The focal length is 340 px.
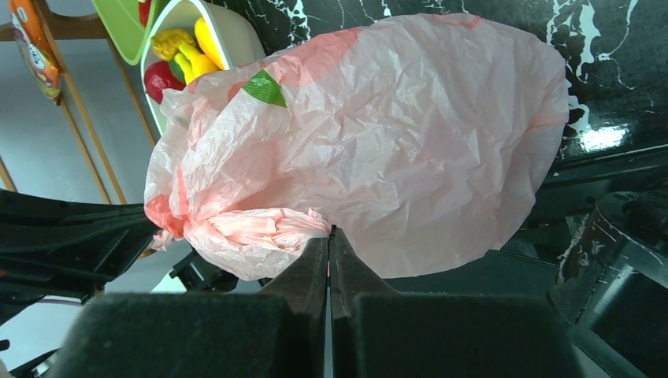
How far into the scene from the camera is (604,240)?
0.476ft

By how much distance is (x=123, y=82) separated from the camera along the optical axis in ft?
2.623

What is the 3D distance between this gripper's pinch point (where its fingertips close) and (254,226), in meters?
0.033

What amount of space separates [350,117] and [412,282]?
30.5 centimetres

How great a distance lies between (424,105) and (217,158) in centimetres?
10.2

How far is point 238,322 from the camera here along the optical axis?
0.106ft

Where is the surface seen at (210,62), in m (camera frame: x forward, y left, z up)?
(0.455, 0.166, 0.174)

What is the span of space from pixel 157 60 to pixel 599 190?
593mm

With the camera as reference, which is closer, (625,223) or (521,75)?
(625,223)

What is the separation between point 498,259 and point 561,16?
0.689 feet

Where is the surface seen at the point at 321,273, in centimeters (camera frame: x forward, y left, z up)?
(9.5, 0.4, -2.3)

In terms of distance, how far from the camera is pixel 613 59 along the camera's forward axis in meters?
0.226

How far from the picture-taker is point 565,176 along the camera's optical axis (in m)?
0.263

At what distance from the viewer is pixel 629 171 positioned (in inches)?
9.13

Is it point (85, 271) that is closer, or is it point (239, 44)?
point (85, 271)

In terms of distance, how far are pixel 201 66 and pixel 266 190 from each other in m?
0.361

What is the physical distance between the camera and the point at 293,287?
84 mm

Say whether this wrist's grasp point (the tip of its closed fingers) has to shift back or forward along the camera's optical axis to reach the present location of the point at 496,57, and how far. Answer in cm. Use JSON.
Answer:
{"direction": "forward", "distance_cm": 2.9}

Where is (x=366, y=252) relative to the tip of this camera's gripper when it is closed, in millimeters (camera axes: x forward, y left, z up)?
(19, -18, -10)

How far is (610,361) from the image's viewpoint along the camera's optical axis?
0.151 m

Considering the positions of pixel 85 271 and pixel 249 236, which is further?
pixel 85 271

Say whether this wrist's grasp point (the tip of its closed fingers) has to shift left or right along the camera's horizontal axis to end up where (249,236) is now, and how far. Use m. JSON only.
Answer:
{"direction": "left", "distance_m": 0.036}

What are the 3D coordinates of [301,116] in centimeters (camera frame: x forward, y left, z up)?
(16.3, 1.6, 3.6)

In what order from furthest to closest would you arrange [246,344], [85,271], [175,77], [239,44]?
[175,77] > [239,44] > [85,271] > [246,344]

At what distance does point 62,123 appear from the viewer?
75.4 cm

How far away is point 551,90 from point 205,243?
209 millimetres

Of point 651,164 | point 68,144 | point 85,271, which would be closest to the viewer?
point 651,164
